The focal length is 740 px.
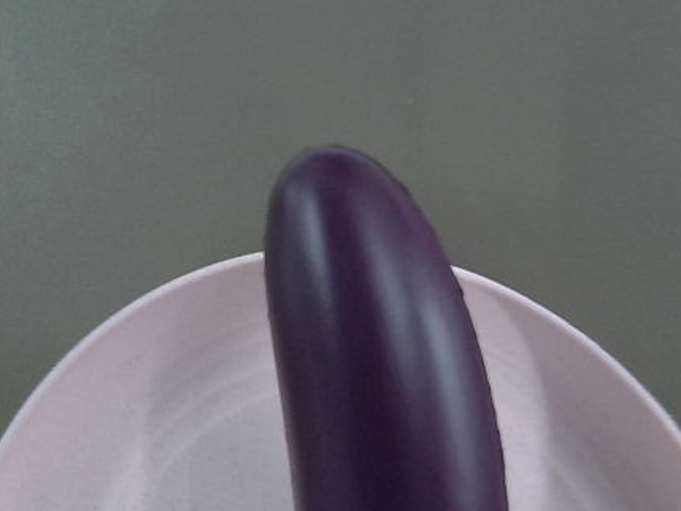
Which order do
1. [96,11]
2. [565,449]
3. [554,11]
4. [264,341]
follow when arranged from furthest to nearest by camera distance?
[96,11] > [554,11] > [264,341] > [565,449]

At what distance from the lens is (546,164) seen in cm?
25.8

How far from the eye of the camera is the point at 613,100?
0.849 feet

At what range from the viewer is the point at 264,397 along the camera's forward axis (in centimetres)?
24.2

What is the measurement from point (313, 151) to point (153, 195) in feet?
0.347

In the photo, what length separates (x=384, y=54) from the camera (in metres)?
0.277

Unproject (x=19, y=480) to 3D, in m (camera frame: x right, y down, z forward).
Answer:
(-0.102, 0.071, 0.234)

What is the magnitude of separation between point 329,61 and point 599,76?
9.8 cm

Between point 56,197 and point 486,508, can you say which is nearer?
point 486,508

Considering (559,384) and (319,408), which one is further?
(559,384)

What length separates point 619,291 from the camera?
243 millimetres

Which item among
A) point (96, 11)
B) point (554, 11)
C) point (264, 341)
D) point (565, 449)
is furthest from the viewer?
point (96, 11)

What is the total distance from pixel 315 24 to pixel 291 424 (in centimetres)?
18.6

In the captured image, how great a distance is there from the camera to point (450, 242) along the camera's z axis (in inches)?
10.08

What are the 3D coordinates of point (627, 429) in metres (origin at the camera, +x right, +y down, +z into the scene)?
(0.083, 0.050, 0.211)

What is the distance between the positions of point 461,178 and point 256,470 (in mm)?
122

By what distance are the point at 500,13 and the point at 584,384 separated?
139 mm

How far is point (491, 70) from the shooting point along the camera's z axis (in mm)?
268

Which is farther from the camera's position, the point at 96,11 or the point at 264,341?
the point at 96,11

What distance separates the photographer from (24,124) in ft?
0.974

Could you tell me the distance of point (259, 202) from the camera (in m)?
0.271

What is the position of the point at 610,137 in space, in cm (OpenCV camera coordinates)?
(9.3, -4.1, 25.6)

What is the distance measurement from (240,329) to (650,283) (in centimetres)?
13.5
